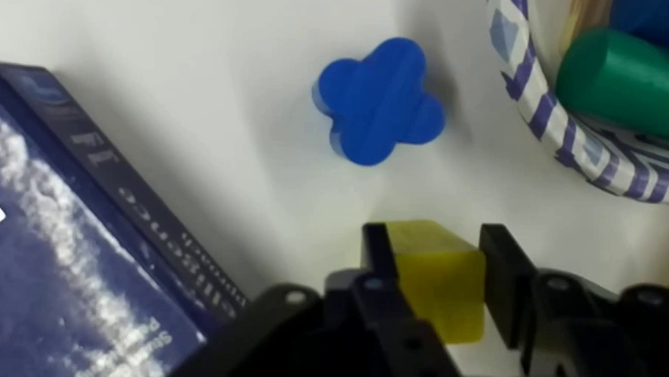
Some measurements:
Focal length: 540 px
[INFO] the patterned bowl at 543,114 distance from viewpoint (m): 0.188
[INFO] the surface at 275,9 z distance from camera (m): 0.211
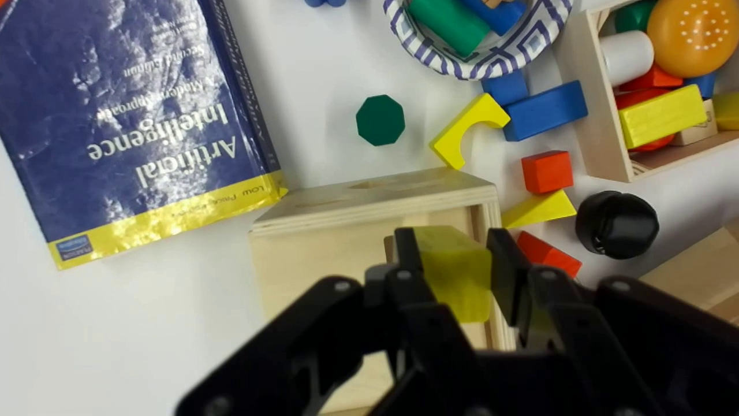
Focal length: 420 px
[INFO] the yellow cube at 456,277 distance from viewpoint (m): 0.160
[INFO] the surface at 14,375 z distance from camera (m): 0.412
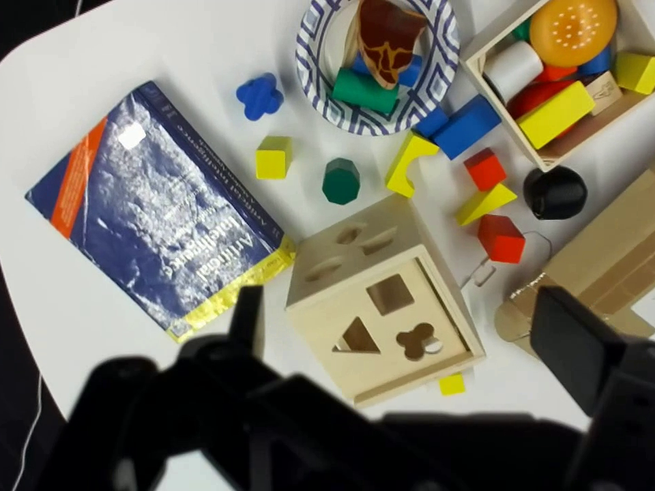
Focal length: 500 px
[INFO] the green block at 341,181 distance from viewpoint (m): 0.517
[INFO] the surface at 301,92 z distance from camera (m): 0.523
